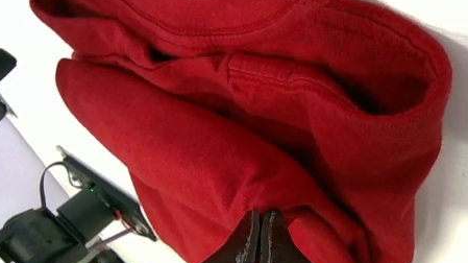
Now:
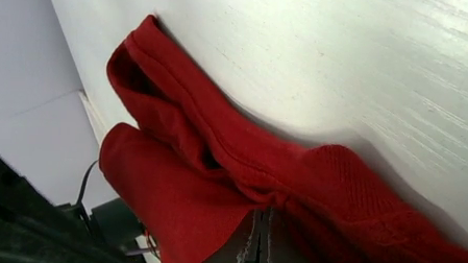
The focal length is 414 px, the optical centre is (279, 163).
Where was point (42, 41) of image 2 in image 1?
out of view
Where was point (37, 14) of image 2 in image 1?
out of view
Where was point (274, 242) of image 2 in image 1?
on the gripper
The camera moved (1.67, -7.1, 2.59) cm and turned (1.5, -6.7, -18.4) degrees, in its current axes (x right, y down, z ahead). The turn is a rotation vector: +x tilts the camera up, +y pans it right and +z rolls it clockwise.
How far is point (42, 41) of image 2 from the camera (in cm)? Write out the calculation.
In image 1: out of view, so can't triangulate
Depth by eye ≈ 65.0 cm
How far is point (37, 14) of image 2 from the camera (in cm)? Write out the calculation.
In image 1: out of view, so can't triangulate
Depth by eye ≈ 62.4 cm
